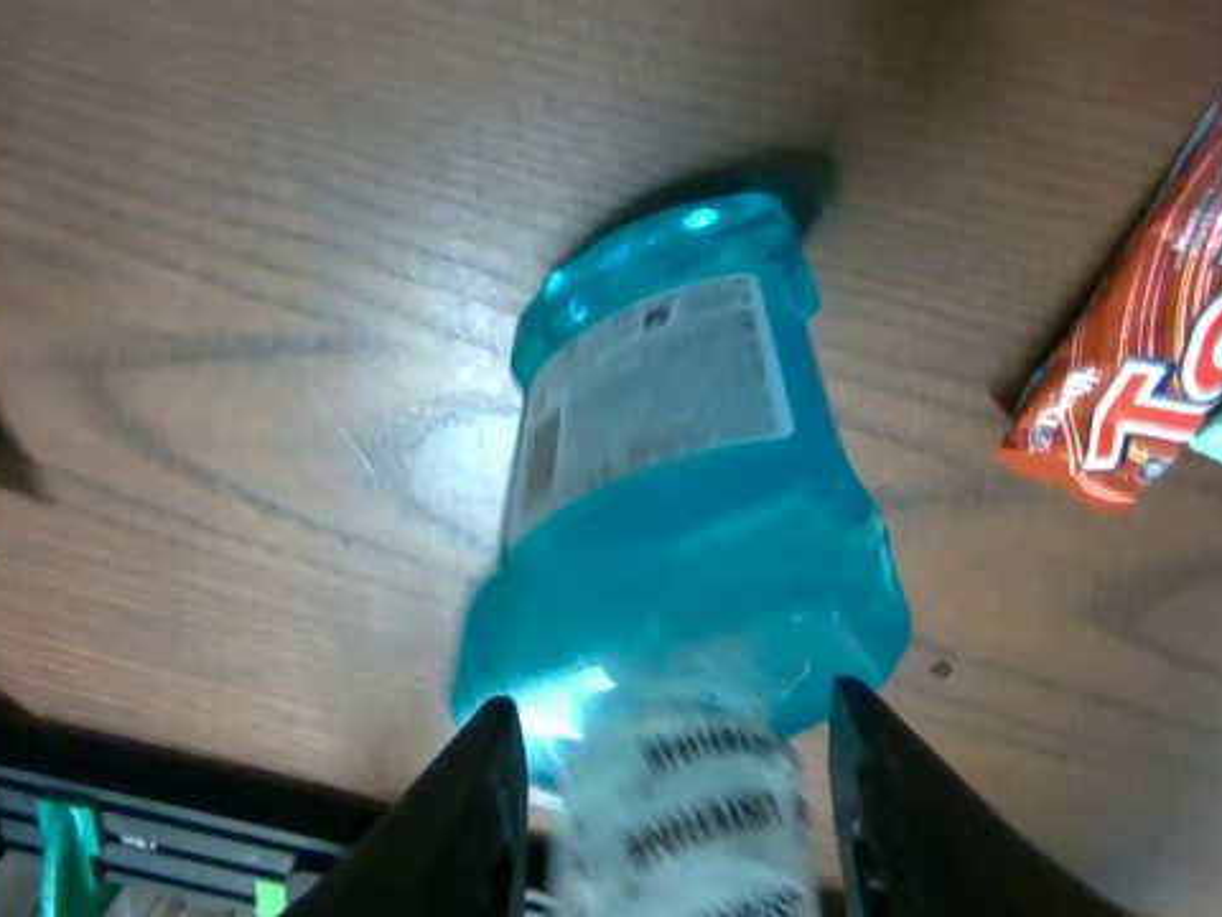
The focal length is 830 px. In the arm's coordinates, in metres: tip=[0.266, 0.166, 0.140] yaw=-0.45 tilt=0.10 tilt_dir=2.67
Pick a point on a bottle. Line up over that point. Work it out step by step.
Bottle: pixel (673, 434)
Spot straight below the gripper: (668, 635)
Error right in the image ≈ -0.002 m
Error up in the image ≈ 0.014 m
Image right, in the arm's axes = (cos(yaw), sin(yaw)) = (cos(-0.45), sin(-0.45)) = (0.900, -0.435)
Image up, in the arm's axes = (-sin(yaw), cos(yaw)) = (0.435, 0.900)
Move = error right × image right + error up × image up = -0.002 × (0.900, -0.435) + 0.014 × (0.435, 0.900) = (0.004, 0.013) m
Target = tip + move = (0.266, 0.166) + (0.004, 0.013) = (0.270, 0.179) m
Distance to move = √(0.004² + 0.013²) = 0.014 m
Lined up already (within 0.02 m)? 0.014 < 0.02, so yes
